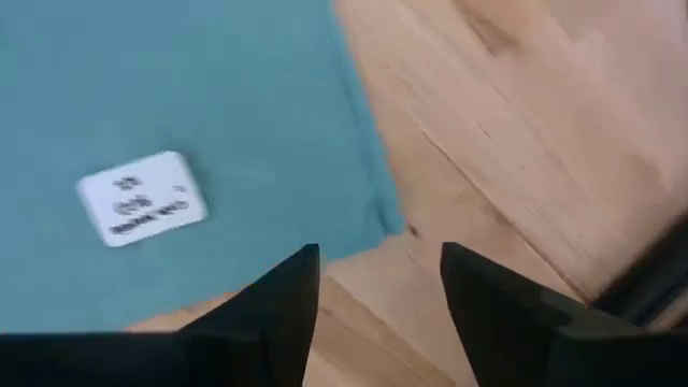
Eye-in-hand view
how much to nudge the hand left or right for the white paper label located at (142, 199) For the white paper label located at (142, 199): 0.11 m to the left.
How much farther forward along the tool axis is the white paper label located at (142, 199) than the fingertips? Still 0.06 m.
